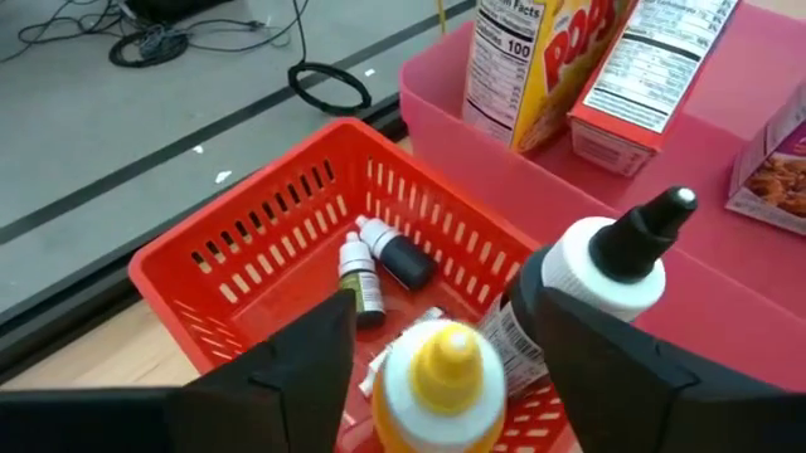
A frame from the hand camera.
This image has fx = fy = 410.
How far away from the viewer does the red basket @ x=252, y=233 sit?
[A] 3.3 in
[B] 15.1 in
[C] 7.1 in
C
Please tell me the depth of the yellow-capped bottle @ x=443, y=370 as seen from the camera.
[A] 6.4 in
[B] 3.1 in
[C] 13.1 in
B
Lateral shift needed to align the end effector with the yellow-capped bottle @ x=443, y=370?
left 0.1 in
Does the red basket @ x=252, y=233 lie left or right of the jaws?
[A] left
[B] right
A
